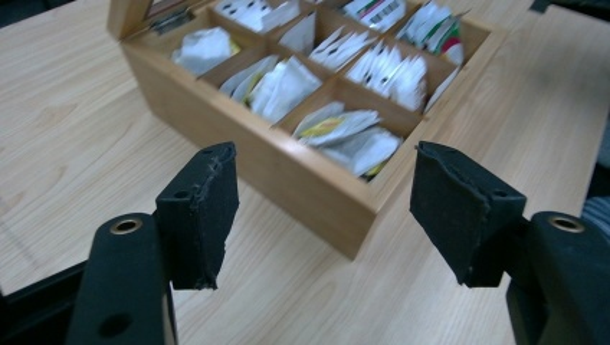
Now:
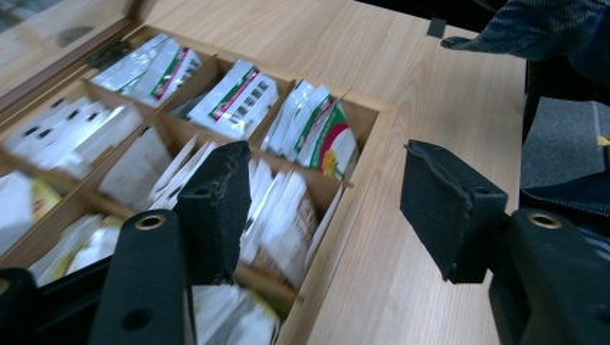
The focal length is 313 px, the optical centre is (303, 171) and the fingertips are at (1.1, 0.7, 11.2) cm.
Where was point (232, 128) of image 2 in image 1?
[371, 26]
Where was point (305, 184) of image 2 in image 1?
[426, 68]
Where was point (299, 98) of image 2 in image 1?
[426, 14]
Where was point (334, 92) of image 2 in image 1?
[455, 13]
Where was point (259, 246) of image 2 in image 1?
[393, 92]
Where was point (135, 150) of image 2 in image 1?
[298, 29]
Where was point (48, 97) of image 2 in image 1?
out of view
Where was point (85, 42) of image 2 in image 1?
out of view
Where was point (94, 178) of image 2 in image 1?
[273, 38]
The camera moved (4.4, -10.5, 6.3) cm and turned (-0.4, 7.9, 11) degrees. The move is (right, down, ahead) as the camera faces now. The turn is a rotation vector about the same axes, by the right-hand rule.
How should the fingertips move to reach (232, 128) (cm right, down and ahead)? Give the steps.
Match in image 1: (371, 26)
Lens distortion: small
With the camera's turn undone = (371, 26) rotated by (0.4, -7.9, -11) degrees = (299, 19)
Disparity in y = 19 − 128 = -109 px
Pixels from centre = 19 − 171 = -152 px
Depth = (focal length × move down − pixels from centre × move ahead) ÷ disparity = (313 × (-10.5) − (-152) × 6.3) ÷ (-109) = (-3286.5 − (-957.6)) ÷ (-109) = -2328.9 ÷ (-109) = 21.4 cm
Right of the camera = (x − centre x) × depth ÷ focal length = (232 − 303) × 21.4 ÷ 313 = -4.9 cm
Down from the camera = (y − centre y) × depth ÷ focal length = (128 − 171) × 21.4 ÷ 313 = -2.9 cm
From the fingertips = (right, down, depth) − fingertips = (-4.9, -2.9, 21.4) − (1.1, 0.7, 11.2) = (-6.0, -3.6, 10.2) cm
Would closing now pinch that exact spot? no
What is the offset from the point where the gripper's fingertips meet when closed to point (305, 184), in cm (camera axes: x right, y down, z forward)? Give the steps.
Match in image 1: (426, 68)
Lens distortion: small
With the camera's turn undone = (426, 68) rotated by (0.4, -7.9, -11) degrees = (358, 53)
Disparity in y = 53 − 184 = -131 px
Pixels from centre = 53 − 171 = -118 px
Depth = (focal length × move down − pixels from centre × move ahead) ÷ disparity = (313 × (-10.5) − (-118) × 6.3) ÷ (-131) = (-3286.5 − (-743.4)) ÷ (-131) = -2543.1 ÷ (-131) = 19.4 cm
Right of the camera = (x − centre x) × depth ÷ focal length = (305 − 303) × 19.4 ÷ 313 = 0.1 cm
Down from the camera = (y − centre y) × depth ÷ focal length = (184 − 171) × 19.4 ÷ 313 = 0.8 cm
From the fingertips = (right, down, depth) − fingertips = (0.1, 0.8, 19.4) − (1.1, 0.7, 11.2) = (-1.0, 0.1, 8.2) cm
Would closing now pinch that exact spot? no
